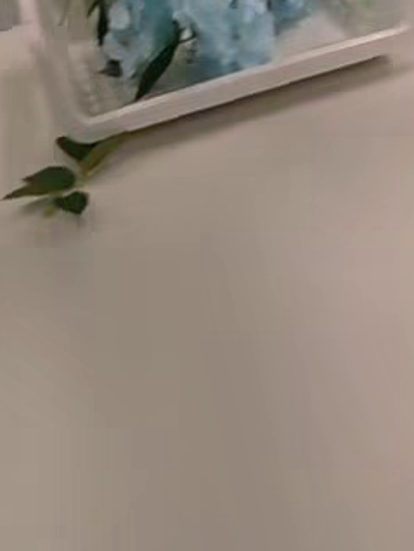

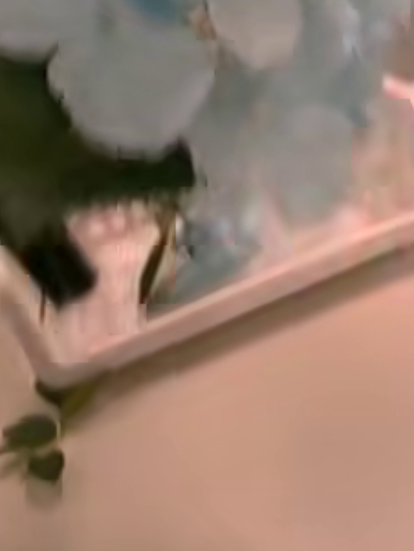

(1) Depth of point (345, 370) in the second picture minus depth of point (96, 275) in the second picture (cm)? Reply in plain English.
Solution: Just about 14.6 cm.
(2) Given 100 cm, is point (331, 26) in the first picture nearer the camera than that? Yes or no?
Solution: Yes.
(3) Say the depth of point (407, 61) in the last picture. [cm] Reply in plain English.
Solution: Close to 228.7 cm.
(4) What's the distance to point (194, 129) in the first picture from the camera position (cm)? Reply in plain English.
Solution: Approximately 65.1 cm.
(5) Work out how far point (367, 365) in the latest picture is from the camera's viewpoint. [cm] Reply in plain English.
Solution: 51.1 cm, roughly.
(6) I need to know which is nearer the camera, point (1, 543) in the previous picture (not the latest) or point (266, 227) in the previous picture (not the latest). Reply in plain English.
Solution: Point (1, 543) in the previous picture (not the latest).
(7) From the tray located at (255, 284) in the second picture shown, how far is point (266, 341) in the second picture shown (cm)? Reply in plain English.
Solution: Roughly 4.5 cm.
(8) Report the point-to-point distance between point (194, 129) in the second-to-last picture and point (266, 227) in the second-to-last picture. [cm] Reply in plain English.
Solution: approx 17.1 cm
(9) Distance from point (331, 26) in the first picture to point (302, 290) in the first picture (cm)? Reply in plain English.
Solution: That's roughly 39.8 cm.
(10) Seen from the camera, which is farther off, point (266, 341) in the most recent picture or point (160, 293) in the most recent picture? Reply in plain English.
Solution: It's point (160, 293) in the most recent picture.
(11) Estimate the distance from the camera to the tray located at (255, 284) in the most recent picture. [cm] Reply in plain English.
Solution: Around 56.9 cm.
